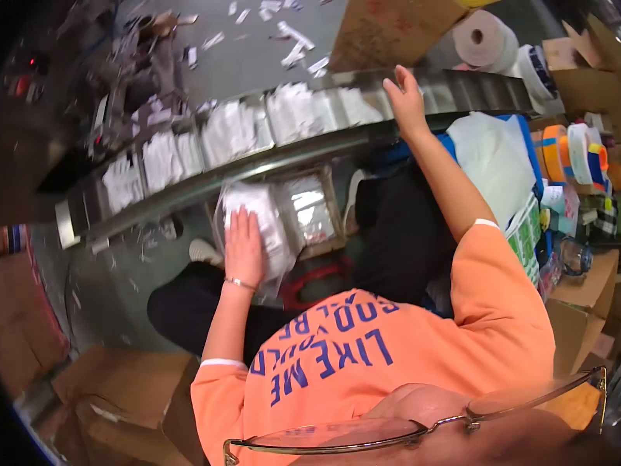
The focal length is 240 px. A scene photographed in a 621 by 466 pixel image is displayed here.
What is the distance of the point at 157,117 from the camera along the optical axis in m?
0.60

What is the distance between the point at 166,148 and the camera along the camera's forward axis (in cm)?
40.4

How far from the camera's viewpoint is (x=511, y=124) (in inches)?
16.96

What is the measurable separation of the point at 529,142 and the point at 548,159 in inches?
5.60

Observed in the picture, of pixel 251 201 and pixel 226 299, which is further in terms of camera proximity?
pixel 251 201

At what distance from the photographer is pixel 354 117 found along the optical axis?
51.6 cm

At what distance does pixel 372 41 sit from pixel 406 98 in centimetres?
41.1

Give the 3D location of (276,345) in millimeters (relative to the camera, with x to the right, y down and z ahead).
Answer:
(-55, 171, 335)

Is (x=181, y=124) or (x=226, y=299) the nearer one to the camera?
(x=226, y=299)

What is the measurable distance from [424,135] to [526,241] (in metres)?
0.48

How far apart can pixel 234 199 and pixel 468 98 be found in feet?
2.42

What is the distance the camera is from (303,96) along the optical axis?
16.48 inches

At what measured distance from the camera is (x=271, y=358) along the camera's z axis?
31.0 cm

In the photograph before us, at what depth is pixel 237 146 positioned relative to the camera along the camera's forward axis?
0.43 meters

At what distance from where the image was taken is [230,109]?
0.41 metres

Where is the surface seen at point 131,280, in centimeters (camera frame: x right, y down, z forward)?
(-75.2, 19.7, 77.6)

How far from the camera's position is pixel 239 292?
370 millimetres

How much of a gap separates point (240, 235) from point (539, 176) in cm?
85.2

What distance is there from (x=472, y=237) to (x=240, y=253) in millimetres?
368

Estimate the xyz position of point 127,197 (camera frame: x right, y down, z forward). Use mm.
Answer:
(-419, -75, 421)
